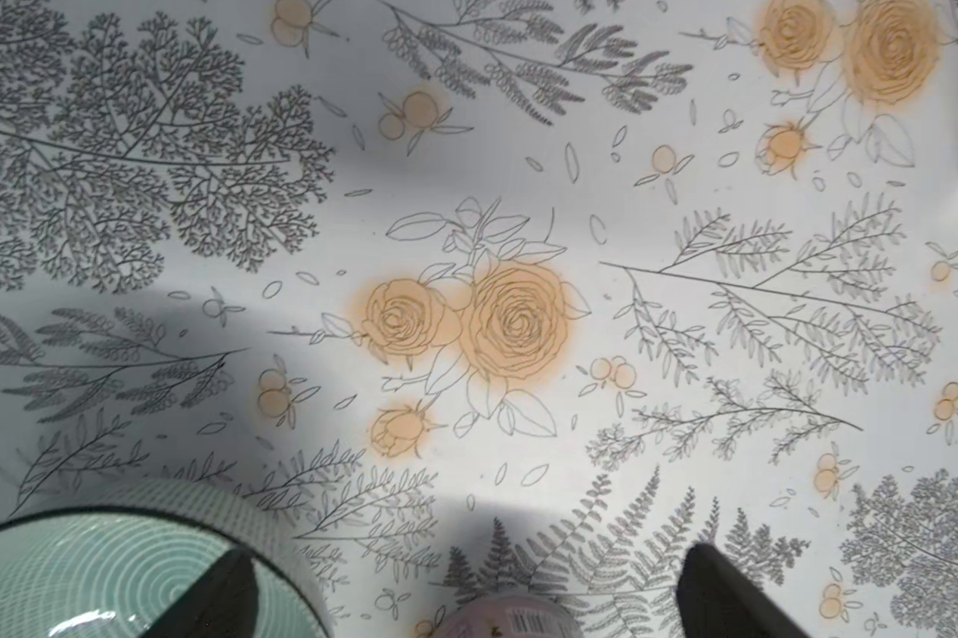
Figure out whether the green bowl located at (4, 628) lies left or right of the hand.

From what I can see, left.

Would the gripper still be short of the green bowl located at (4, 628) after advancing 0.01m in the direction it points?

yep

